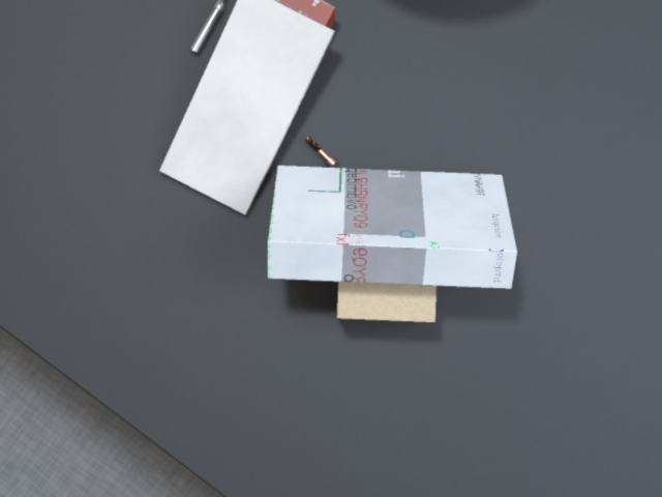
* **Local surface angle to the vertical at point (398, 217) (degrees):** 39
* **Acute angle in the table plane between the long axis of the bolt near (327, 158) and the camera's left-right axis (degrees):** 45
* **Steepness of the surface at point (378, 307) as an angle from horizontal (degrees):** 0
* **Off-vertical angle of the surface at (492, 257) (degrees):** 51
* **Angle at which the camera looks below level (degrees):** 86
